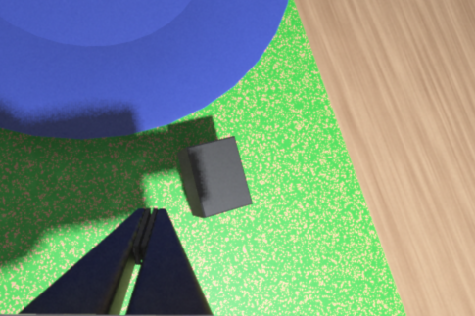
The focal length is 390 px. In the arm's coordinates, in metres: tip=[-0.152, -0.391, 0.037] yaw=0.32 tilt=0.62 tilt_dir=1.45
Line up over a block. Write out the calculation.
Block: at (213, 177)
Spot straight below the gripper: (141, 211)
Error right in the picture ≈ 0.031 m
Error up in the picture ≈ 0.016 m
Picture right, in the arm's axes = (cos(yaw), sin(yaw)) = (cos(0.32), sin(0.32)) = (0.949, 0.315)
Picture up, in the arm's axes = (-sin(yaw), cos(yaw)) = (-0.315, 0.949)
Move = error right × picture right + error up × picture up = 0.031 × (0.949, 0.315) + 0.016 × (-0.315, 0.949) = (0.024, 0.025) m
Target = tip + move = (-0.152, -0.391) + (0.024, 0.025) = (-0.128, -0.366) m
Distance to move = √(0.024² + 0.025²) = 0.035 m
Lined up before moving (within 0.02 m)? 0.035 ≥ 0.02, so no
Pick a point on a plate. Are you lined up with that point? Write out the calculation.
Plate: at (96, 20)
Spot straight below the gripper: (141, 211)
Error right in the picture ≈ -0.029 m
Error up in the picture ≈ 0.101 m
Picture right, in the arm's axes = (cos(yaw), sin(yaw)) = (cos(0.32), sin(0.32)) = (0.949, 0.315)
Picture up, in the arm's axes = (-sin(yaw), cos(yaw)) = (-0.315, 0.949)
Move = error right × picture right + error up × picture up = -0.029 × (0.949, 0.315) + 0.101 × (-0.315, 0.949) = (-0.059, 0.087) m
Target = tip + move = (-0.152, -0.391) + (-0.059, 0.087) = (-0.211, -0.304) m
Distance to move = √((-0.059)² + 0.087²) = 0.105 m
Lined up (within 0.02 m)? 0.105 ≥ 0.02, so no
